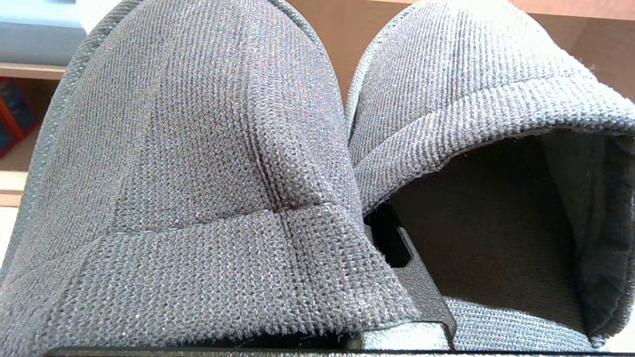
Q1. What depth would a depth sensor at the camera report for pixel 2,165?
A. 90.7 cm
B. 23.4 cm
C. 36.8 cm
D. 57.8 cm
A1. A

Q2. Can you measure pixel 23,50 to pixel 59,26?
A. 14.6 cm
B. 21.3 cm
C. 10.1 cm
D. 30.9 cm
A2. C

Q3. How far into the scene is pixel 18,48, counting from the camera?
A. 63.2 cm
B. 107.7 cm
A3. A

